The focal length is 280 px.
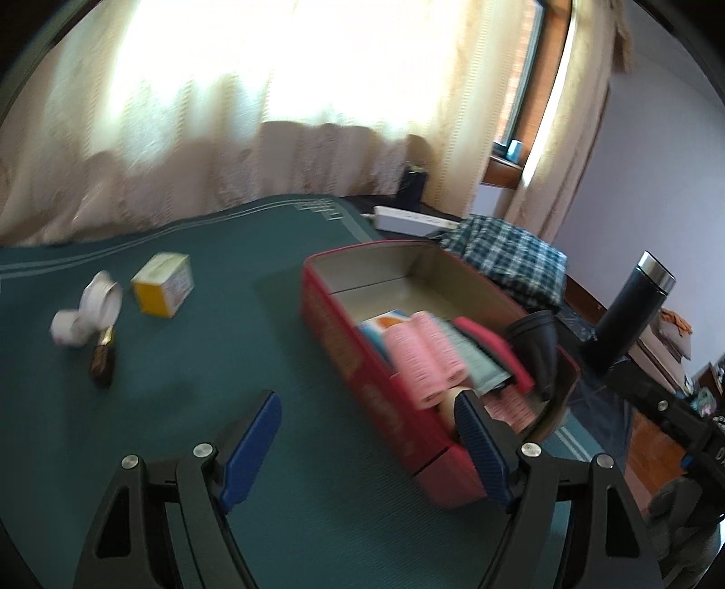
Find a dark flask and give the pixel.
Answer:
(630, 313)

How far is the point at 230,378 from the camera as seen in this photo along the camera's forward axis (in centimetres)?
21.0

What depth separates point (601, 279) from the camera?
187.8 cm

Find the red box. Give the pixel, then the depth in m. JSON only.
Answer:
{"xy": [363, 376], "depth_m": 0.200}

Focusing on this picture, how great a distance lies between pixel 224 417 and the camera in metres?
0.18

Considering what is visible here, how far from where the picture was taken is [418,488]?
17.4 centimetres

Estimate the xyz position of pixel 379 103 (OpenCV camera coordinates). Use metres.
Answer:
(0.027, -0.433, 0.442)

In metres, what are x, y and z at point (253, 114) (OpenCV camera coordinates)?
(-0.171, -0.307, 0.313)

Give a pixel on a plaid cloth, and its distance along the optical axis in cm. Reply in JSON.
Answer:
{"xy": [512, 263], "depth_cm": 37.5}

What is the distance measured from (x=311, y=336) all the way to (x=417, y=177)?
1.316 feet

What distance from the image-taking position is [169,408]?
17.4cm

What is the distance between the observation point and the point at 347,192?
57.2 cm

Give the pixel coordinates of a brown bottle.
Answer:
(102, 358)

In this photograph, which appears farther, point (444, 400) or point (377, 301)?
point (377, 301)

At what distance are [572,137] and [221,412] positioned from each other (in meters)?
1.45

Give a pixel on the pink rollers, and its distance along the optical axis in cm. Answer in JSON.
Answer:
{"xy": [419, 358], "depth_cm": 20.4}

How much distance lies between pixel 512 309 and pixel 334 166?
17.22 inches

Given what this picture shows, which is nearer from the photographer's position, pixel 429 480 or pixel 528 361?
pixel 429 480

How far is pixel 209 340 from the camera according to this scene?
23.3 cm

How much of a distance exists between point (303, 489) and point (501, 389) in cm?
17.1

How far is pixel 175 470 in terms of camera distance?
60 mm

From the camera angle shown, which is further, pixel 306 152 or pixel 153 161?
pixel 306 152

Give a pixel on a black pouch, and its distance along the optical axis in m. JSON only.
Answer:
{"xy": [537, 345], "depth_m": 0.208}
